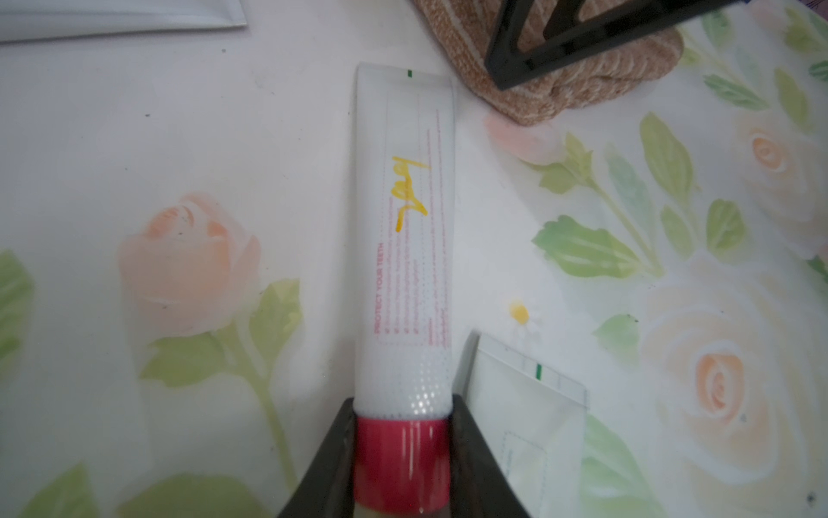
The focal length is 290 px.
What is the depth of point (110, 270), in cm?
9.7
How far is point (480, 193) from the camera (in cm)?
13.2
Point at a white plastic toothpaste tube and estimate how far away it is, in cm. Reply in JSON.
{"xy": [403, 99], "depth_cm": 13.6}
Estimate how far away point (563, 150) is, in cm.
15.0
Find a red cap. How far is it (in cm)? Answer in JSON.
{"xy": [401, 462], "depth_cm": 8.0}
